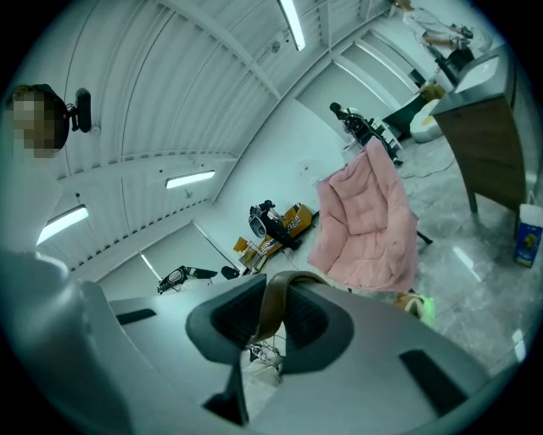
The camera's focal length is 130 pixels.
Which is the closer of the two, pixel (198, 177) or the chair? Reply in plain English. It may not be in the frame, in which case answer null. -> the chair
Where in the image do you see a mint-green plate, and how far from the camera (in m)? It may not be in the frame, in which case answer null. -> null
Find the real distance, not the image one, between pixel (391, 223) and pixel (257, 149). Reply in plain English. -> Around 3.33 m.
